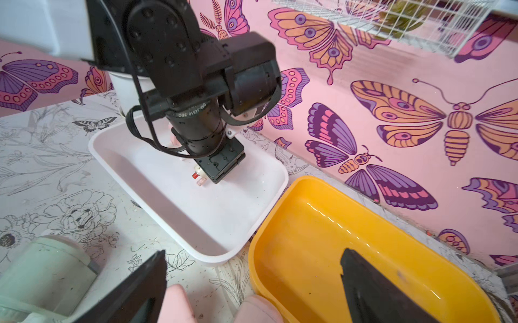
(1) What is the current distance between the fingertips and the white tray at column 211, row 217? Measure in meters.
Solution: 0.289 m
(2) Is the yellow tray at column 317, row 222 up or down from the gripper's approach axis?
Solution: down
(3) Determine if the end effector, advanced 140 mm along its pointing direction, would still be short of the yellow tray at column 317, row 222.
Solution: yes
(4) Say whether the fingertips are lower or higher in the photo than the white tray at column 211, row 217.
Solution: lower
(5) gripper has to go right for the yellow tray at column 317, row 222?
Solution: yes
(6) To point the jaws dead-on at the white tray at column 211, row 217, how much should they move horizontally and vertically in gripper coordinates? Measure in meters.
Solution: left: 0.089 m / down: 0.173 m
